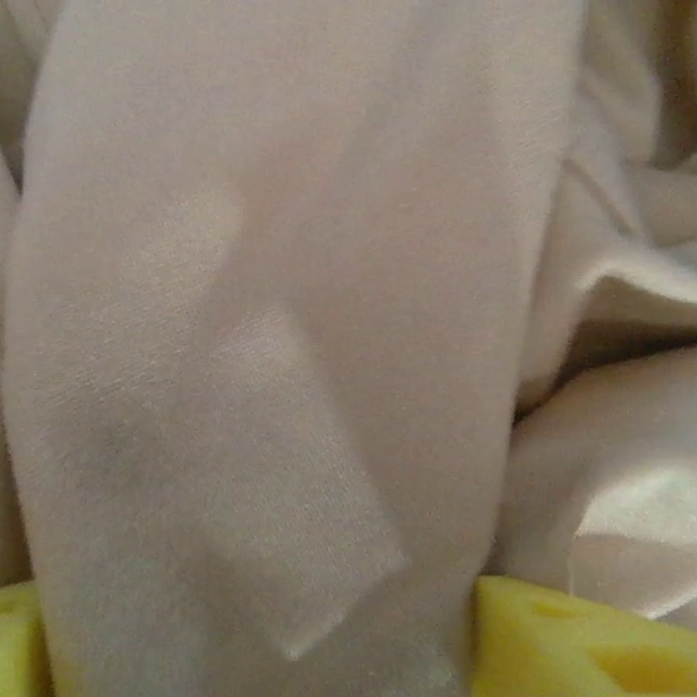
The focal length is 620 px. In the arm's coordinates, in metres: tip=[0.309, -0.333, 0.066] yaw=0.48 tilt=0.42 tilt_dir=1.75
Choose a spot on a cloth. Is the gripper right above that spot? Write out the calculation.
Cloth: at (328, 311)
Going straight down, the gripper lands at: (273, 612)
Error right in the image ≈ 0.007 m
Error up in the image ≈ 0.045 m
Image right, in the arm's axes = (cos(yaw), sin(yaw)) = (cos(0.48), sin(0.48)) = (0.887, 0.462)
Image up, in the arm's axes = (-sin(yaw), cos(yaw)) = (-0.462, 0.887)
Move = error right × image right + error up × image up = 0.007 × (0.887, 0.462) + 0.045 × (-0.462, 0.887) = (-0.015, 0.043) m
Target = tip + move = (0.309, -0.333) + (-0.015, 0.043) = (0.294, -0.290) m
Length of the move = √((-0.015)² + 0.043²) = 0.046 m
Lined up (within 0.02 m)? 0.046 ≥ 0.02, so no
